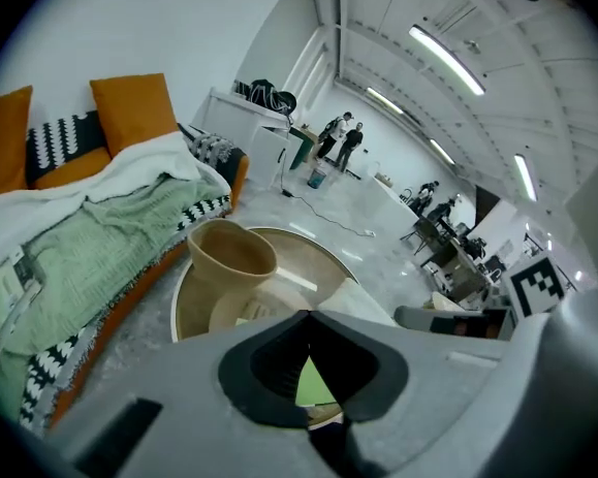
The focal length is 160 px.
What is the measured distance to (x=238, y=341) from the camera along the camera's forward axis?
69 mm

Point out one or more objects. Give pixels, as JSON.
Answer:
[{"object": "book", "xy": [310, 386]}]

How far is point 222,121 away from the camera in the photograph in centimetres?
97.0

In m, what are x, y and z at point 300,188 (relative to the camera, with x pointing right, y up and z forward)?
(0.011, 0.748, 2.227)

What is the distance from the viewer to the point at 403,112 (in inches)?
128.00

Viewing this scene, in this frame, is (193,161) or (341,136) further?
(341,136)

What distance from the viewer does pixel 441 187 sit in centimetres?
458.6

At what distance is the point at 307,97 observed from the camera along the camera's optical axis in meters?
2.918

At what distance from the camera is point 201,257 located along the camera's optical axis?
299mm

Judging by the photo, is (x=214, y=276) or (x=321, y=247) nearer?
(x=214, y=276)

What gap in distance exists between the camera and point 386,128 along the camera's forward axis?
4.110 metres

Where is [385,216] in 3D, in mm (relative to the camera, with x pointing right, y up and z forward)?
(1586, 415, 2592)

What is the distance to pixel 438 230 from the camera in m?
2.257

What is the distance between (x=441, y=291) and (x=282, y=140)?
339.4 cm

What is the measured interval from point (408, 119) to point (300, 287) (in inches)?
236.64

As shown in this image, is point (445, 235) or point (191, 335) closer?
point (191, 335)

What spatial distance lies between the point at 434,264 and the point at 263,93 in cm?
380.4

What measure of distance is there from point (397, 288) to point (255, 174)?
188.2 centimetres
